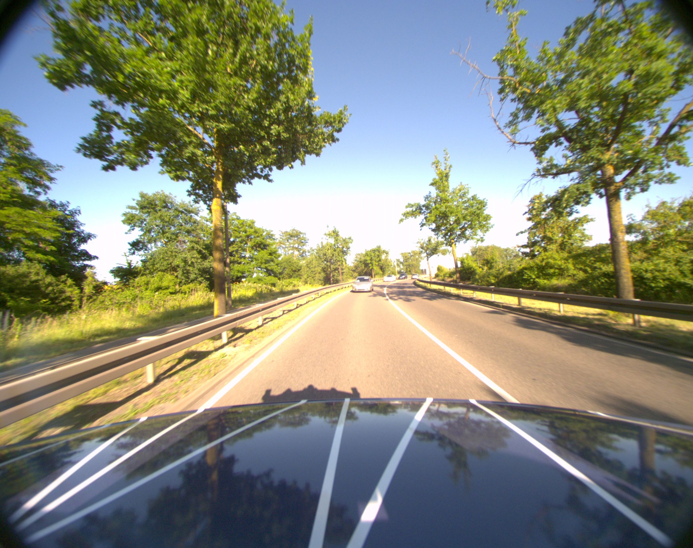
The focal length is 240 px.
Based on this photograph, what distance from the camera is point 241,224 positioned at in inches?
1329

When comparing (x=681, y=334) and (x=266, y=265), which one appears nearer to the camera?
(x=681, y=334)

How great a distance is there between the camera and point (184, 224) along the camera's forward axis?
77.9 feet

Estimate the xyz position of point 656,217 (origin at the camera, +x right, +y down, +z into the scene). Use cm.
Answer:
(1271, -243, 1003)

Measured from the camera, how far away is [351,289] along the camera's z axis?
27.0 meters

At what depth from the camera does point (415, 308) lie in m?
11.6

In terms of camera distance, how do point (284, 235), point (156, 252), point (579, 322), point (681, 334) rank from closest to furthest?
point (681, 334) → point (579, 322) → point (156, 252) → point (284, 235)

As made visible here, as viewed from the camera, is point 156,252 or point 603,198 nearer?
point 603,198

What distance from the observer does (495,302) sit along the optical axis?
11366mm

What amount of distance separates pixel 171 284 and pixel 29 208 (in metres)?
8.13

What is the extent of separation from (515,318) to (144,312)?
1580cm

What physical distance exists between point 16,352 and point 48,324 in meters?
5.60

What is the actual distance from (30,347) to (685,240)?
2173cm

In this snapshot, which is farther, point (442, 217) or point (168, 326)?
point (442, 217)

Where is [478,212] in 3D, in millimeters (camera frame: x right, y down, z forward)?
(8601, -4232, 16061)

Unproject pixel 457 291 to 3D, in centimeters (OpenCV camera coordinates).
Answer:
(797, 107, 1771)

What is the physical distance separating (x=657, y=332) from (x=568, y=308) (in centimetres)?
159

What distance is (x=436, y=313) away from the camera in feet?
33.0

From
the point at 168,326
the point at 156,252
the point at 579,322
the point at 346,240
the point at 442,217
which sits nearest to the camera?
the point at 579,322

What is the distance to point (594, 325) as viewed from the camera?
6.29 m

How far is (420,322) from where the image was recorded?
8263 millimetres

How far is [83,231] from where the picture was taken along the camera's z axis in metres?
18.1

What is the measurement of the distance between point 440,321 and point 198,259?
24212mm
